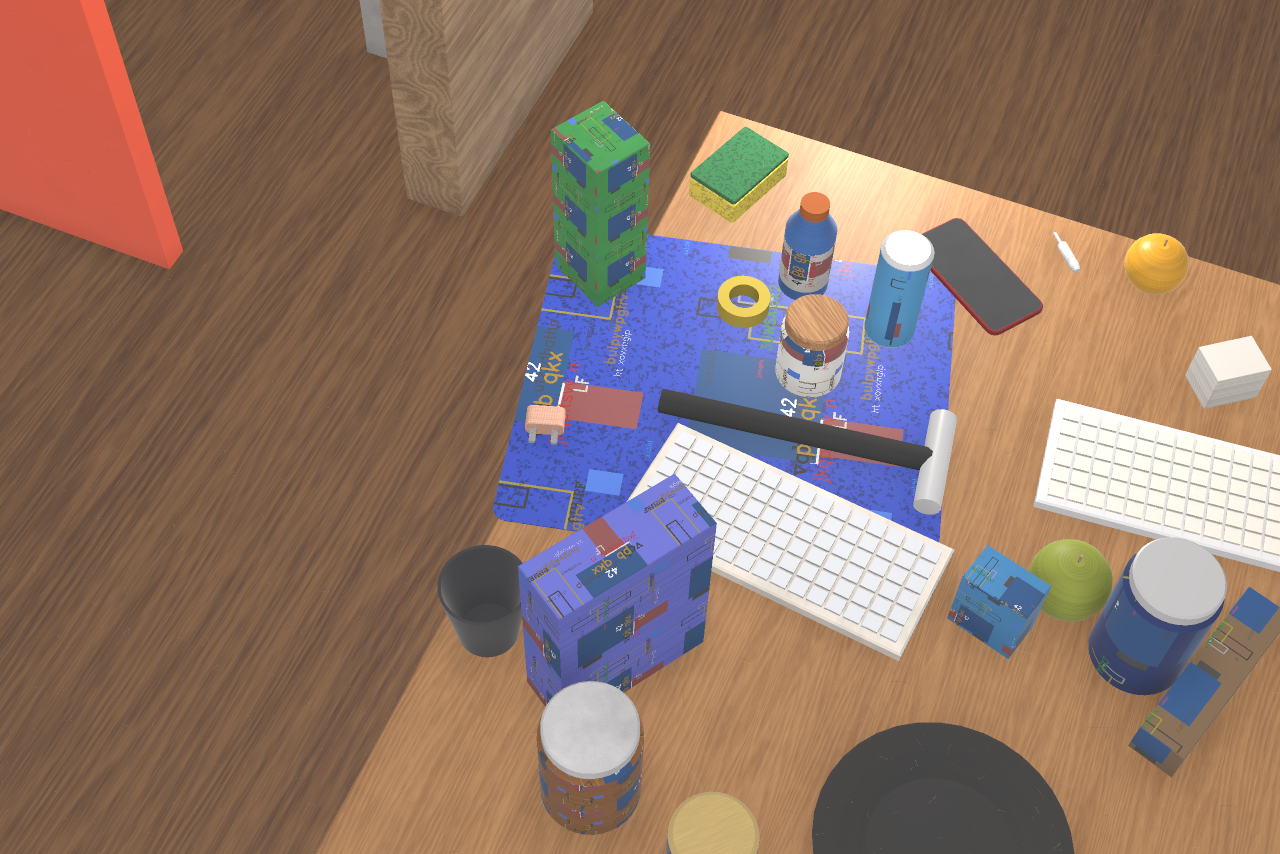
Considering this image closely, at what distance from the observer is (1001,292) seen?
178.7 centimetres

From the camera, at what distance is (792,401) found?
5.607 ft

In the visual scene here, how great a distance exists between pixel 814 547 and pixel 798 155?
0.528 m

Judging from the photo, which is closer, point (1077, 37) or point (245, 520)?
point (245, 520)

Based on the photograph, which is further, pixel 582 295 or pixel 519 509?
pixel 582 295

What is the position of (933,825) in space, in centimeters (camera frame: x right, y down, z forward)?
(25.6, 34.8, 145.3)

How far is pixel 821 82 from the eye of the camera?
10.436 feet

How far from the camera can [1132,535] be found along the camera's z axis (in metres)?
1.628

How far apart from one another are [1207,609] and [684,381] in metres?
0.570

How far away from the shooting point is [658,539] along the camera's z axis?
4.476ft

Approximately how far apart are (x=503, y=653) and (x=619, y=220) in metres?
0.454

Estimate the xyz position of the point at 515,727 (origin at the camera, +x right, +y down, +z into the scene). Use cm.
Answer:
(-11.2, 27.1, 150.1)

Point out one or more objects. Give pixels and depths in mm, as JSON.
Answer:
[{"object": "keyboard", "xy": [806, 543], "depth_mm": 1598}, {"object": "box", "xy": [998, 601], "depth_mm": 1494}]

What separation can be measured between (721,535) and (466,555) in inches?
9.94

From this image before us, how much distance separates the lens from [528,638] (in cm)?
143.9

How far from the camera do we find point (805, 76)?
3189 mm

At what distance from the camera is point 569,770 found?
1341 millimetres

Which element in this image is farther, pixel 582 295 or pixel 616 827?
pixel 582 295
